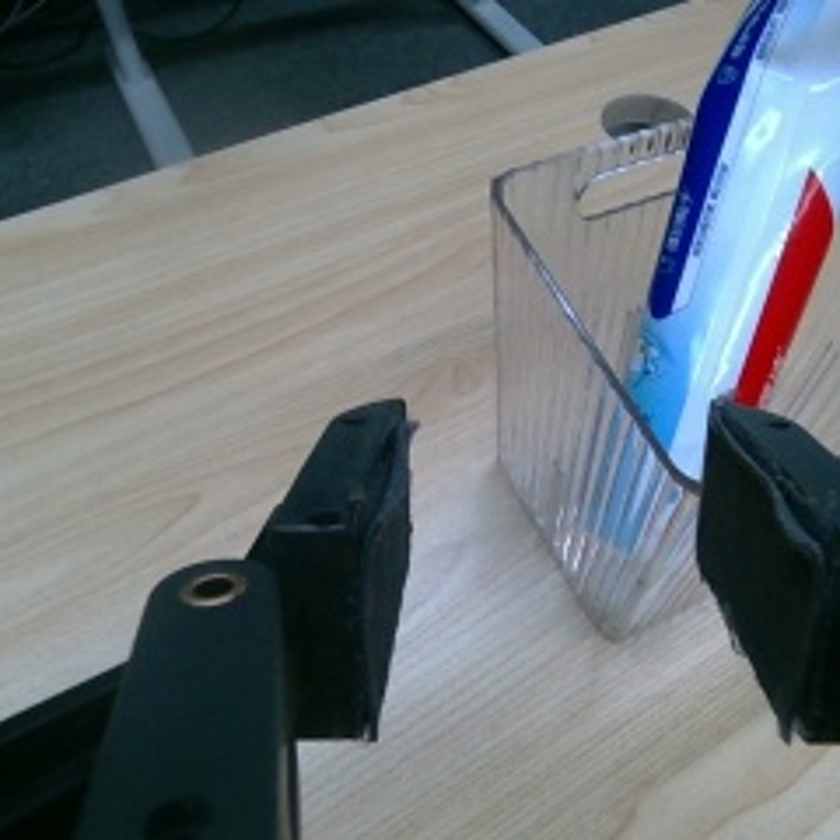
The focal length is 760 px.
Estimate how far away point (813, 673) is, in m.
0.075
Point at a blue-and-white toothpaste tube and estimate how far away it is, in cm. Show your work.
Pixel: (806, 71)
Edge pixels: (675, 190), (825, 250)
Apparent size = √((825 − 675)² + (250 − 190)²) = 162 px
Actual size ≈ 4.1 cm
Depth = focal length × actual size / apparent size = 760 × 4.1 / 162 = 19.2 cm
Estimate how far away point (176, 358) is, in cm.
29.2
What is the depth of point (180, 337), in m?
0.298
